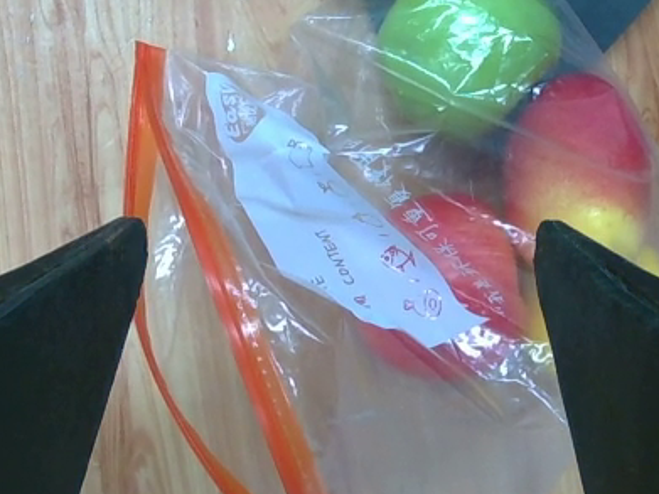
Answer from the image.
[request] If the lime green fruit near <469, 36> had been mistakenly moved to exactly where the red fruit near <578, 162> is, which way would it need to go back in the image, left or right? Answer in JSON.
[reply] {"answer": "left"}
[request] Picture this frame reflected across its horizontal center line. On which side of the red fruit near <578, 162>, left or right, does the lime green fruit near <469, 36> land? Answer in JSON.
[reply] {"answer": "left"}
